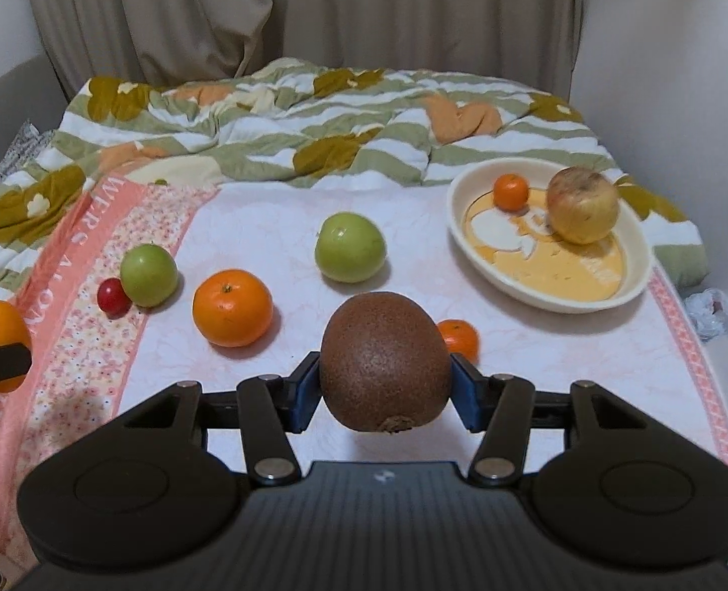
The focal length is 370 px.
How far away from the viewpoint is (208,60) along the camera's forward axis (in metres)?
1.11

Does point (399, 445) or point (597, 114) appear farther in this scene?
point (597, 114)

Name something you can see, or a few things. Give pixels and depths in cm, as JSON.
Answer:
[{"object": "brown kiwi", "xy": [386, 362], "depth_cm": 12.0}, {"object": "cream oval dish", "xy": [630, 284], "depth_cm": 26.3}, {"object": "red cherry tomato", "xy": [113, 296], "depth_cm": 27.9}, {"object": "small mandarin", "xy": [512, 192], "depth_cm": 33.0}, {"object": "yellowish apple", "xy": [583, 205], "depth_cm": 27.2}]

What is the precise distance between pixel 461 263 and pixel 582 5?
129.6cm

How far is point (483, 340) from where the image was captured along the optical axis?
0.26 m

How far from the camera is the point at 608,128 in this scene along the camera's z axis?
933mm

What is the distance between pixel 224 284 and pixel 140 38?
139.9 centimetres

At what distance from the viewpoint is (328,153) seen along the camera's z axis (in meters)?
0.74

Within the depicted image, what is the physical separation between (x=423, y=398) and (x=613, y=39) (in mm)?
1275

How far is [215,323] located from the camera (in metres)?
0.24

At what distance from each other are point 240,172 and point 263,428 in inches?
29.66

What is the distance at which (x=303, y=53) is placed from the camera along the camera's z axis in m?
1.20

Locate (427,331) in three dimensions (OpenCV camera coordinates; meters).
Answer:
(0.022, 0.013, 0.131)

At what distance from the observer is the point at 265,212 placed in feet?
1.21

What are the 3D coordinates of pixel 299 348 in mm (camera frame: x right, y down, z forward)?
(-46, 38, 266)

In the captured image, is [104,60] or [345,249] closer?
[345,249]

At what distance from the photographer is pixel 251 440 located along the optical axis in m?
0.07

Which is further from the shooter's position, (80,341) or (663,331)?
(80,341)
